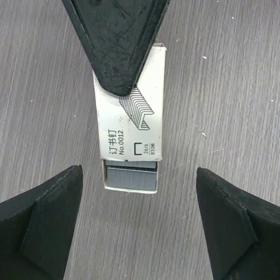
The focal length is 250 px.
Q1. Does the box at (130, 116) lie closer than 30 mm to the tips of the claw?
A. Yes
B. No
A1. B

